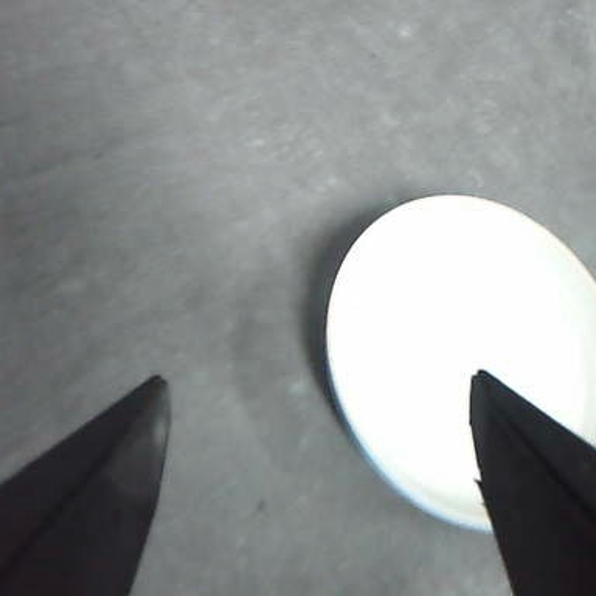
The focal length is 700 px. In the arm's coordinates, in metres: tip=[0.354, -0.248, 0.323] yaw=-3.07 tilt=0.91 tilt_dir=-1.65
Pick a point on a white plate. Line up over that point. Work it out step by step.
White plate: pixel (453, 289)
Spot straight below the gripper: (215, 566)
Offset right in the picture ~ 0.145 m
Offset up in the picture ~ 0.167 m
Picture right, in the arm's axes = (cos(yaw), sin(yaw)) = (cos(-3.07), sin(-3.07)) = (-0.997, -0.072)
Picture up, in the arm's axes = (-sin(yaw), cos(yaw)) = (0.072, -0.997)
Move = offset right * picture right + offset up * picture up = 0.145 * (-0.997, -0.072) + 0.167 * (0.072, -0.997) = (-0.133, -0.177) m
Target = tip + move = (0.354, -0.248) + (-0.133, -0.177) = (0.221, -0.425) m
Distance to move = sqrt((-0.133)**2 + (-0.177)**2) = 0.221 m
Lined up before moving (within 0.02 m)? 0.221 >= 0.02, so no
